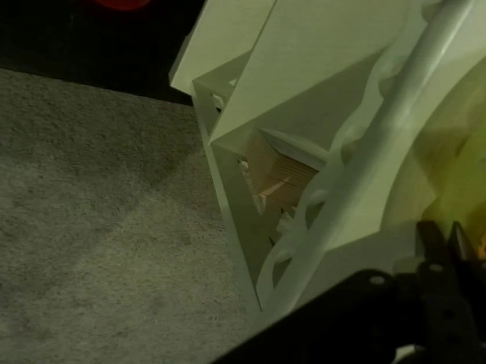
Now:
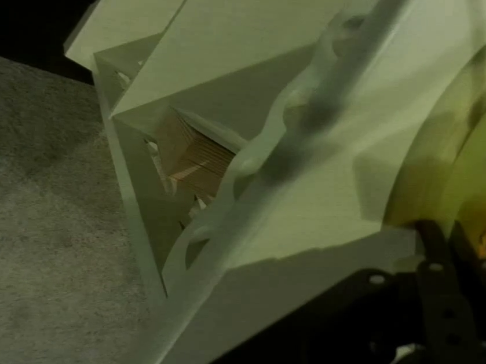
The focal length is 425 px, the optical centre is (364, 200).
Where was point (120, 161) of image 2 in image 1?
[219, 185]
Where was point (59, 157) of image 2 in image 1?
[174, 167]
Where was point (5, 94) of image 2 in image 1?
[128, 118]
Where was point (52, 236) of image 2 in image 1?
[175, 236]
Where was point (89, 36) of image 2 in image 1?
[188, 65]
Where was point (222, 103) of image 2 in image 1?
[300, 118]
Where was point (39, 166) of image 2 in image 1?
[159, 177]
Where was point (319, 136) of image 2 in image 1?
[362, 185]
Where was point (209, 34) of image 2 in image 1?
[283, 58]
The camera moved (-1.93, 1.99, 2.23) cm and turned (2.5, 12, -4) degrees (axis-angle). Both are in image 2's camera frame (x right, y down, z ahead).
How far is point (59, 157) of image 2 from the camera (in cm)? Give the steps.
Match in image 1: (174, 167)
Lens distortion: small
Without the rotation = (174, 167) rotated by (-2.5, -12, 4) degrees = (58, 164)
Shift in y = 164 - 157 = 7 px, too small to triangulate
Depth by eye ≈ 112.9 cm
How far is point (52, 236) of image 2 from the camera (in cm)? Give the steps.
Match in image 1: (175, 236)
Lens distortion: small
Without the rotation = (175, 236) rotated by (-2.5, -12, 4) degrees = (51, 242)
Shift in y = 242 - 236 = 6 px, too small to triangulate
Depth by eye ≈ 120.6 cm
